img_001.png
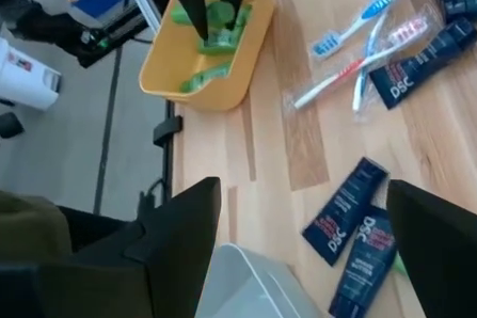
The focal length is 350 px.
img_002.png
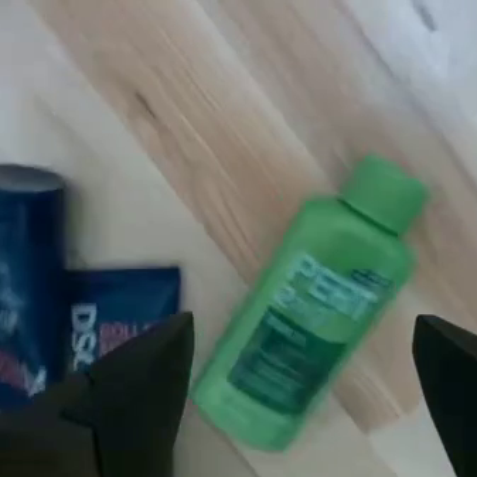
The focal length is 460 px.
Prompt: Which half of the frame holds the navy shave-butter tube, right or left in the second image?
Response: left

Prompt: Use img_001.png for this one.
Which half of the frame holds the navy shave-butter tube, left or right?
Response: right

